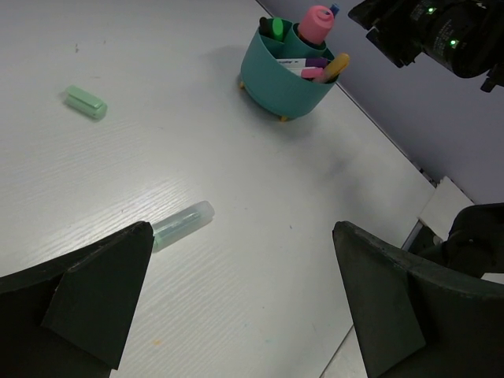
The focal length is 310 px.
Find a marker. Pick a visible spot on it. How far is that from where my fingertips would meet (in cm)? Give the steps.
Where the fingertips would meet: pixel (242, 227), depth ≈ 14.9 cm
Marker: pixel (302, 62), depth ≈ 44.5 cm
Forward = object depth − fingertip depth = 44.5 − 14.9 = 29.6 cm
Right of the fingertips ≈ 7.5 cm
Down from the fingertips ≈ -20.6 cm
Total distance = √(forward² + right² + down²) = √(29.6² + 7.5² + (-20.6)²) = 36.8 cm
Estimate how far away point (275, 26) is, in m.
0.441
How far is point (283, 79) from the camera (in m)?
0.445
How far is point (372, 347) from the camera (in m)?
0.105
